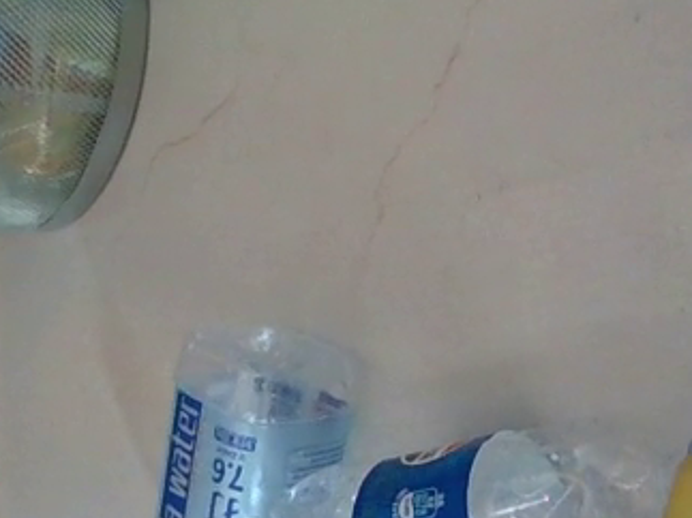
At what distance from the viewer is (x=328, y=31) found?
1.121ft

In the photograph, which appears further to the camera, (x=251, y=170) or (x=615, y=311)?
(x=251, y=170)

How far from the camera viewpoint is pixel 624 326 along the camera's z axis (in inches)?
10.13

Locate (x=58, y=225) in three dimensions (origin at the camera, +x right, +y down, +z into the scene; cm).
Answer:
(-17.0, -1.9, 48.3)

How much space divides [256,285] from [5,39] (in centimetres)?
16.4

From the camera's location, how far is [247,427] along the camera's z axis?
0.288 metres

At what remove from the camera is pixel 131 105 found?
434mm

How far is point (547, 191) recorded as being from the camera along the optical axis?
275mm

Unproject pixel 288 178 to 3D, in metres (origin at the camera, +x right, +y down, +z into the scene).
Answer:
(-0.025, -0.034, 0.356)

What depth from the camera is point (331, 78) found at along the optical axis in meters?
0.340

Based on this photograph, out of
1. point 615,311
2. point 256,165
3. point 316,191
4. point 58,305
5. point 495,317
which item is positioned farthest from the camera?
point 58,305

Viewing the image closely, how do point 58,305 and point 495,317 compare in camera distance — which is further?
point 58,305

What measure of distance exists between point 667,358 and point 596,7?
0.348 feet

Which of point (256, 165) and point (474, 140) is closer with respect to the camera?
point (474, 140)

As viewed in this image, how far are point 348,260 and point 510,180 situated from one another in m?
0.076

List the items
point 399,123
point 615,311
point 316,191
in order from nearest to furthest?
1. point 615,311
2. point 399,123
3. point 316,191

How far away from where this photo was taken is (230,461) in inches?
11.47

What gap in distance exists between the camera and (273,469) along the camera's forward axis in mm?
290

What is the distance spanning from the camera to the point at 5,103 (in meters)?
0.383

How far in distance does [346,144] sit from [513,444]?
14.3 cm

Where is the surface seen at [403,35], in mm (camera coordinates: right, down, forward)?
(21, -84, 315)

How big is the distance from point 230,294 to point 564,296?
0.536 ft

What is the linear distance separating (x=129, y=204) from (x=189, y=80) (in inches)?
3.11
